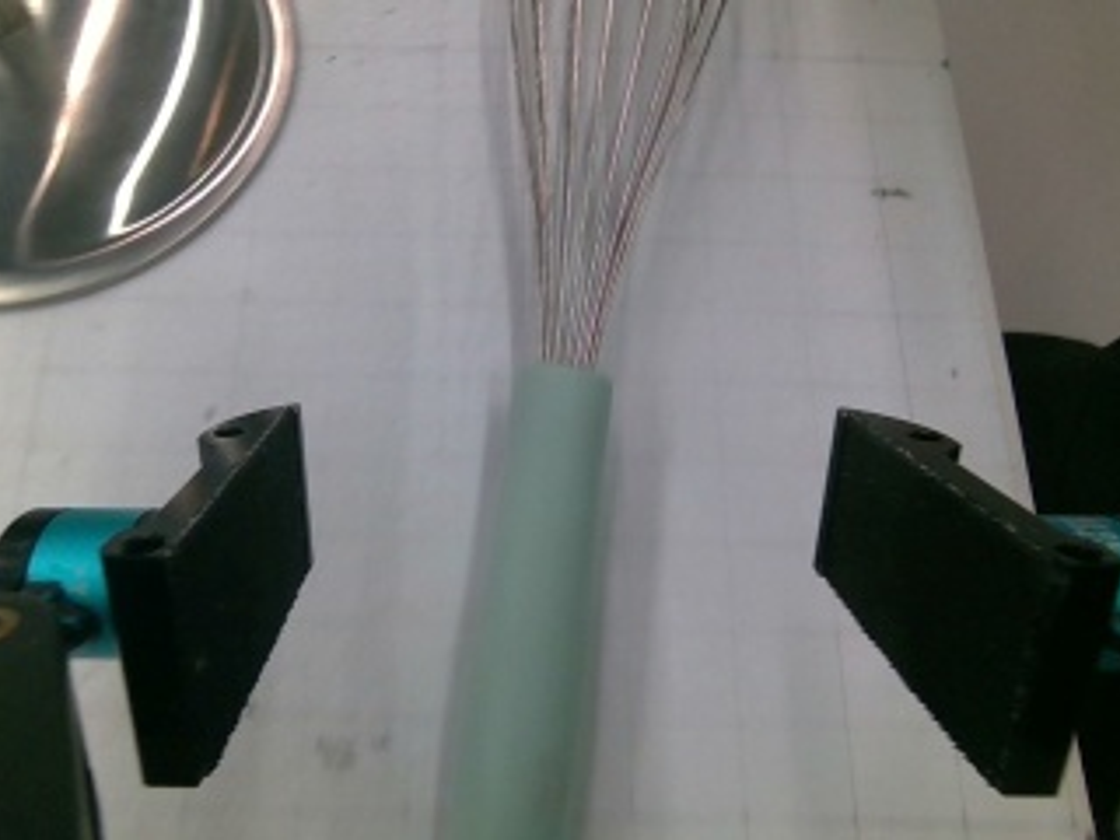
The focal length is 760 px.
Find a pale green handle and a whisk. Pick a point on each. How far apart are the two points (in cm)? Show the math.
Pale green handle: pixel (523, 719), depth ≈ 14.5 cm
Whisk: pixel (610, 54), depth ≈ 21.4 cm
Gap across the image ≈ 16.3 cm
Depth gap = 21.4 - 14.5 = 6.9 cm
Straight-line distance = sqrt(gap across the image^2 + depth gap^2) = sqrt(16.3^2 + 6.9^2) = 17.7 cm
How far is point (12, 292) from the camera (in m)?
0.189
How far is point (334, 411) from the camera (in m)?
0.185
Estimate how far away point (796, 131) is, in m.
0.208
